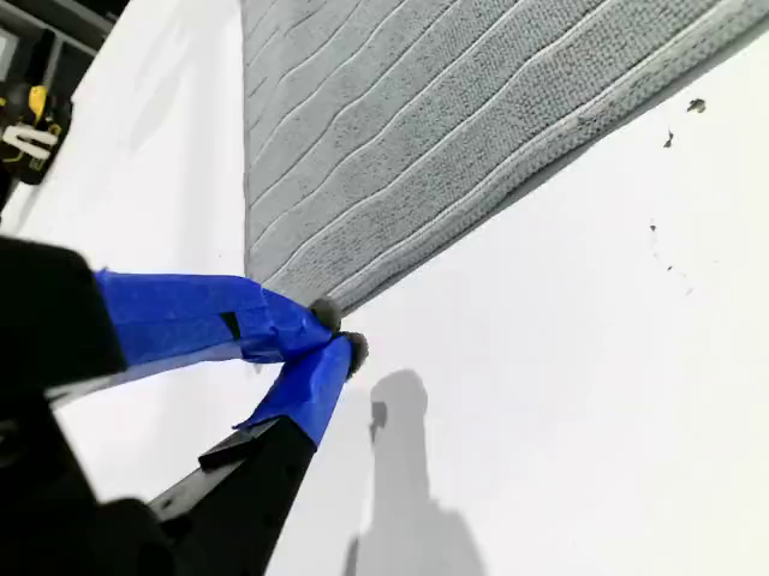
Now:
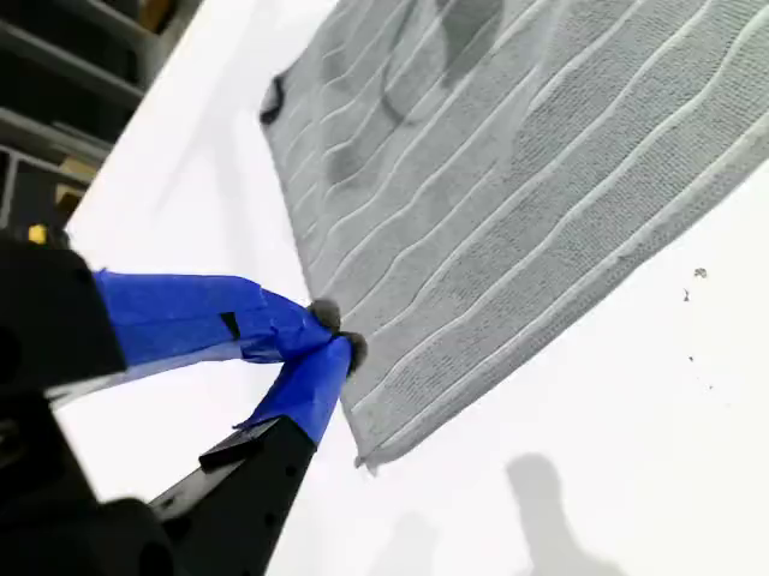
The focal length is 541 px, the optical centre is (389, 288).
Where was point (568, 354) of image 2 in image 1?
[489, 243]
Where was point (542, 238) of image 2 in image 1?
[492, 94]
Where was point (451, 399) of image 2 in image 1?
[348, 291]
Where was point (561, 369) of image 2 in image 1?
[477, 262]
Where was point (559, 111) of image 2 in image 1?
out of view
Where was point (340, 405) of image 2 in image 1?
hidden
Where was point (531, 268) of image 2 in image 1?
[471, 133]
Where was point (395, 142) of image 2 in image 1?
out of view
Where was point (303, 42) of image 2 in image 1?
out of view
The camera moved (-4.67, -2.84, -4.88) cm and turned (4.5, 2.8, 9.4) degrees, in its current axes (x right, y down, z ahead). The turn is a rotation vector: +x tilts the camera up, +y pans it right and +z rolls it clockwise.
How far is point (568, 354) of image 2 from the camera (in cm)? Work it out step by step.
Match in image 1: (489, 243)
Lens distortion: small
With the camera's turn undone = (489, 243) rotated by (-4.5, -2.8, -9.4) degrees = (456, 272)
Disparity in x = 456 - 568 = -112 px
Pixels from centre = 456 - 389 = 67 px
Depth = (focal length * move right - pixels from centre * move ahead) / disparity = (541 * (-4.67) - 67 * (-4.88)) / (-112) = (-2526.47 - (-326.96)) / (-112) = -2199.51 / (-112) = 19.6 cm
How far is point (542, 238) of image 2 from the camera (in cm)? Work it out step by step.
Match in image 1: (492, 94)
Lens distortion: small
With the camera's turn undone = (492, 94) rotated by (-4.5, -2.8, -9.4) degrees = (434, 130)
Disparity in x = 434 - 542 = -108 px
Pixels from centre = 434 - 389 = 45 px
Depth = (focal length * move right - pixels from centre * move ahead) / disparity = (541 * (-4.67) - 45 * (-4.88)) / (-108) = (-2526.47 - (-219.6)) / (-108) = -2306.87 / (-108) = 21.4 cm
